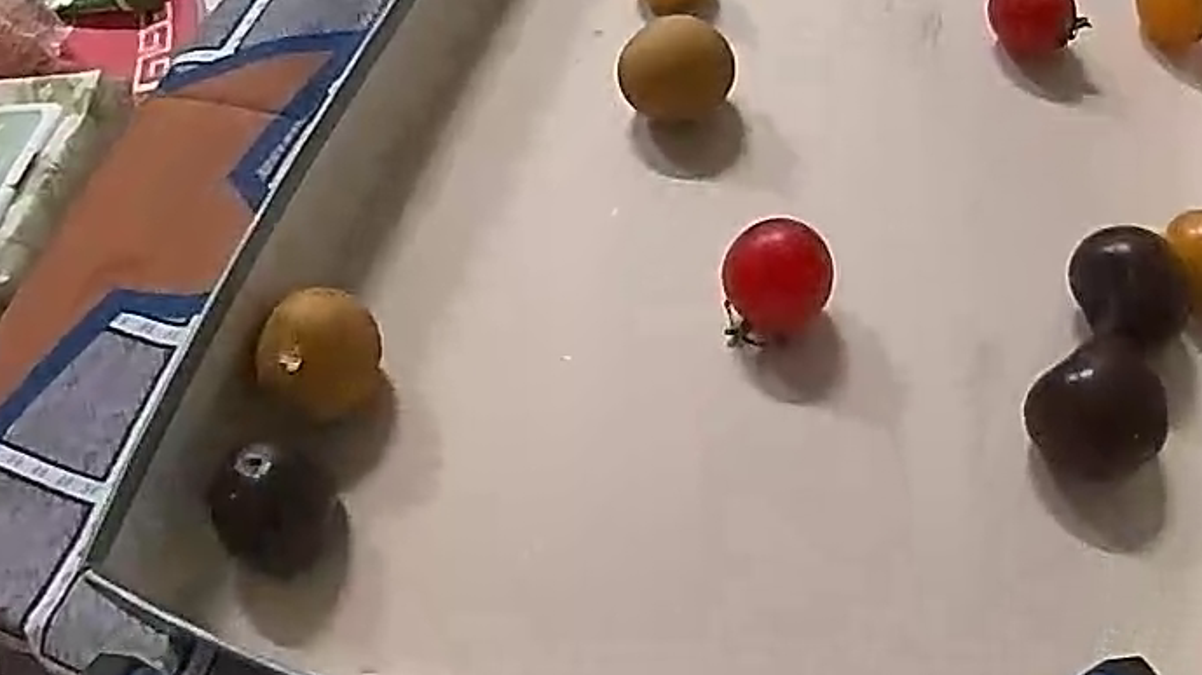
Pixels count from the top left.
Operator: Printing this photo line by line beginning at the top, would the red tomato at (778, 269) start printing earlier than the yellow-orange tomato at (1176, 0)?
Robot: No.
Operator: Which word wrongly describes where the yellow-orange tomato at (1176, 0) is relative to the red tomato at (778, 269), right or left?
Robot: Left.
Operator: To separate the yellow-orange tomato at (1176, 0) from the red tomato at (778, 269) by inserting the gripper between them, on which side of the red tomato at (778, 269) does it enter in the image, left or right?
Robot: Right.
